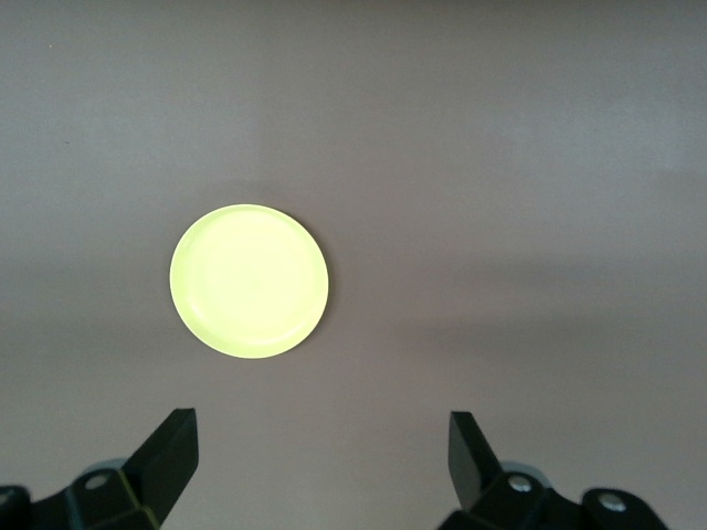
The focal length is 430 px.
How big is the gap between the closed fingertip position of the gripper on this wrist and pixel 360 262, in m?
0.356

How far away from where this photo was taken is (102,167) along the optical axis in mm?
493

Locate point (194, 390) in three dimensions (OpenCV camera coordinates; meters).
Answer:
(-0.206, 0.158, 0.542)

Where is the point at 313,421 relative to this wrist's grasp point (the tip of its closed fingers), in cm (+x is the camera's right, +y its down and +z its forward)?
(-4.5, 14.0, 38.7)

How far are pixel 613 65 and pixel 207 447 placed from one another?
0.677m

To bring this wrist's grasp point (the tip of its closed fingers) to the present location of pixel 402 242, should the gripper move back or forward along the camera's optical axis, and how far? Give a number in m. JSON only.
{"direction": "forward", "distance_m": 0.346}

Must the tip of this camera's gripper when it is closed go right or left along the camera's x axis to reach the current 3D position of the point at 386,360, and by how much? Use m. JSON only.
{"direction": "right", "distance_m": 0.048}

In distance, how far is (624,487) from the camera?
22.24 inches

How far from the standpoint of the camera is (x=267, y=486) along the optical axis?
56.8 centimetres

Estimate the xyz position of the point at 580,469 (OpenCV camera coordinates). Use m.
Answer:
(0.298, 0.270, 0.562)

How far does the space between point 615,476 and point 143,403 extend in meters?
0.628

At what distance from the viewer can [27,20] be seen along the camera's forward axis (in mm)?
466

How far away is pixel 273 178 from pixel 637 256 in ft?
1.470

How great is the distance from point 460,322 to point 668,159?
30.9 centimetres

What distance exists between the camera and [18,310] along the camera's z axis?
52.2 cm

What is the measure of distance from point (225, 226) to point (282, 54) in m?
0.204

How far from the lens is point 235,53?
47.3 centimetres

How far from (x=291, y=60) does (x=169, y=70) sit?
0.449 ft

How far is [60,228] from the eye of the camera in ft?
1.657

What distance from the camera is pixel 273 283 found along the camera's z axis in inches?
20.24

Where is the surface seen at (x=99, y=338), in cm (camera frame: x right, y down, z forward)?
(-32.0, 9.0, 53.0)

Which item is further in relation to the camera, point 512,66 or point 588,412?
point 588,412

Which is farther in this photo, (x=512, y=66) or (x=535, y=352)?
(x=535, y=352)

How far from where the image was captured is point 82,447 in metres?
0.556

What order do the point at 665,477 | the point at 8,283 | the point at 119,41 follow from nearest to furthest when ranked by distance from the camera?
the point at 119,41 → the point at 8,283 → the point at 665,477

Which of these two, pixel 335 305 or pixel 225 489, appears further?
pixel 225 489

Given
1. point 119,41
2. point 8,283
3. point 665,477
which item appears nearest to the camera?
point 119,41
